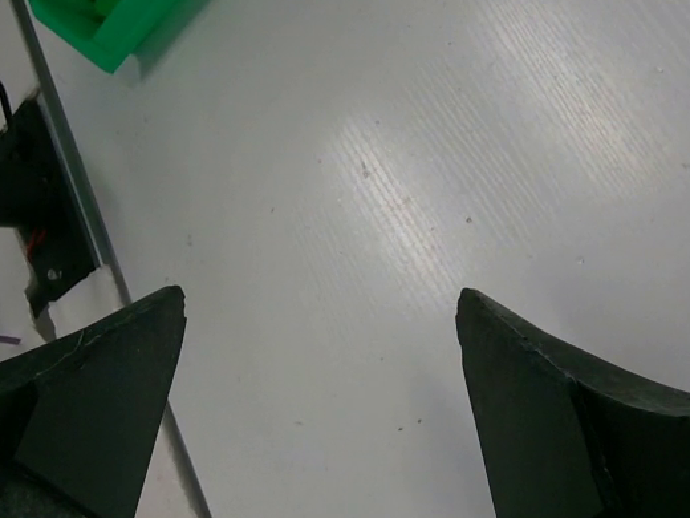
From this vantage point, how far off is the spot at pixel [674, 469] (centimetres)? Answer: 5.4
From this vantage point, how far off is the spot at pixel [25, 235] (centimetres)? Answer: 49.4
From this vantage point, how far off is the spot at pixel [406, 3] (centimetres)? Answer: 32.3
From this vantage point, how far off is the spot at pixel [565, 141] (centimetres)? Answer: 27.9
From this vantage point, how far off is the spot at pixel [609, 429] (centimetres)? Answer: 6.6
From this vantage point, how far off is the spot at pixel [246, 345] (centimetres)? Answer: 38.4
